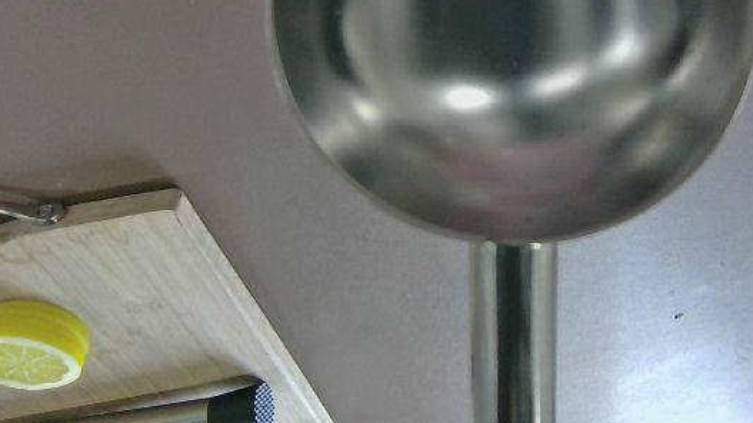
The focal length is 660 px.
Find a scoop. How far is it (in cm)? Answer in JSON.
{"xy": [515, 2], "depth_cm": 11.5}
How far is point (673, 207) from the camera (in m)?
0.387
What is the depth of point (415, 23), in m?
0.117
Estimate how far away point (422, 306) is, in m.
0.431
